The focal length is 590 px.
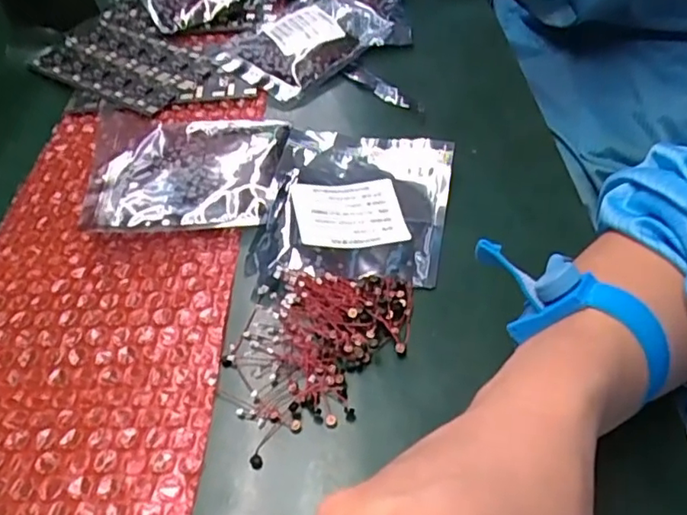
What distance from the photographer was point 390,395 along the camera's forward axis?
260mm

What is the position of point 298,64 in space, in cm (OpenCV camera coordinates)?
(-3.2, -13.7, 42.0)

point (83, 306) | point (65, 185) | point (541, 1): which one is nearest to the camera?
point (83, 306)

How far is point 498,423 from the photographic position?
0.474 ft

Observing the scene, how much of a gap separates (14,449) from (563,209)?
11.55 inches

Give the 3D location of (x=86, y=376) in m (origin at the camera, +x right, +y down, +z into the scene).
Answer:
(-0.116, 0.054, 0.273)

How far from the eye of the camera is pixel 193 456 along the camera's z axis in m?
0.245

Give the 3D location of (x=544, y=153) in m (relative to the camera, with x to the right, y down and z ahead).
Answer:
(0.125, -0.065, 0.361)

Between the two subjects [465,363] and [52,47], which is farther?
[52,47]

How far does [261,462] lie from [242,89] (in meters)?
0.271

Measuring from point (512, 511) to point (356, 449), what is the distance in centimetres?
12.8

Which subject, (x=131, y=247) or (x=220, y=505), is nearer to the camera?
(x=220, y=505)

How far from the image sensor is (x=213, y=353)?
0.275 meters

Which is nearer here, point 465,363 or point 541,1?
point 465,363

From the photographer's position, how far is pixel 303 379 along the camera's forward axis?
0.265m

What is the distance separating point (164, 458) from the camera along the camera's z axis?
24.2 cm

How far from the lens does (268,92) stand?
418mm

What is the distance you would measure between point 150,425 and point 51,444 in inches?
1.55

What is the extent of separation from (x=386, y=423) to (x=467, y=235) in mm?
114

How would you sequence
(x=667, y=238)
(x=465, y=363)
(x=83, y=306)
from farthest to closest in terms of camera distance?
(x=83, y=306), (x=465, y=363), (x=667, y=238)

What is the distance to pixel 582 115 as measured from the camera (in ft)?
2.274

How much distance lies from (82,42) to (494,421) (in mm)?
467

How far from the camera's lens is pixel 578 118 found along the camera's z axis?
2.267 ft
